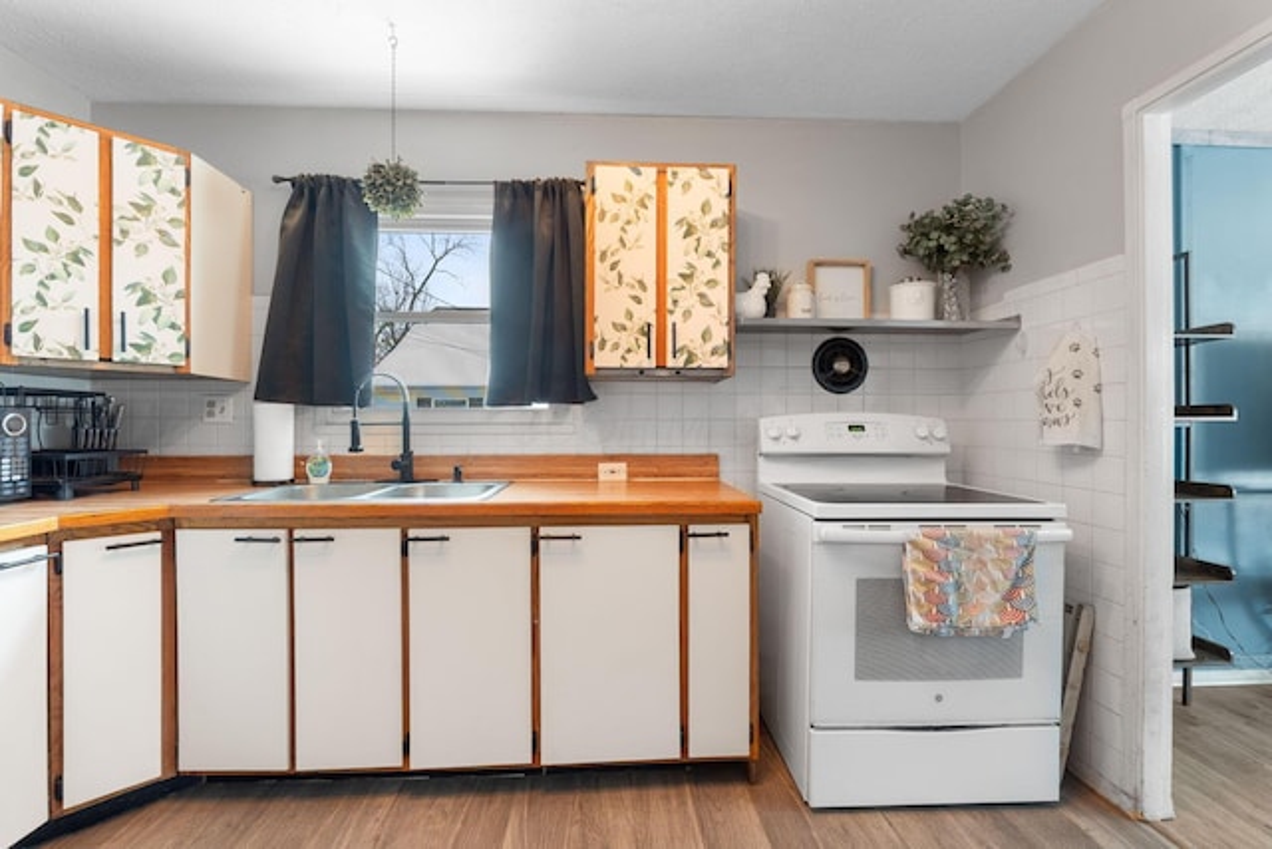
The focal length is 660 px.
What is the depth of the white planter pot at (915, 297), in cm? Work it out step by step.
Edge pixels: (889, 300), (936, 300)
Actual span ~ 19.0 cm
Apparent span = 936 - 889 = 47 px
Distance from the camera = focal length * actual span / apparent span = 660 * 19.0 / 47 = 266.8 cm
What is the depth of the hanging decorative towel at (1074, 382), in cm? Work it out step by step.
Edge pixels: (1075, 329), (1074, 447)
Actual span ~ 37.8 cm
Apparent span = sqrt((1075 - 1074)**2 + (447 - 329)**2) = 118 px
Distance from the camera = focal length * actual span / apparent span = 660 * 37.8 / 118 = 211.4 cm
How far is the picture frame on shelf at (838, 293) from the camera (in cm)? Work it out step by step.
Edge pixels: (806, 280), (870, 280)
Actual span ~ 27.2 cm
Apparent span = 870 - 806 = 64 px
Distance from the camera = focal length * actual span / apparent span = 660 * 27.2 / 64 = 280.5 cm
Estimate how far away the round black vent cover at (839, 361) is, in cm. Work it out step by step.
Edge pixels: (839, 336), (839, 394)
Actual span ~ 25.1 cm
Apparent span = 394 - 336 = 58 px
Distance from the camera = focal length * actual span / apparent span = 660 * 25.1 / 58 = 285.6 cm
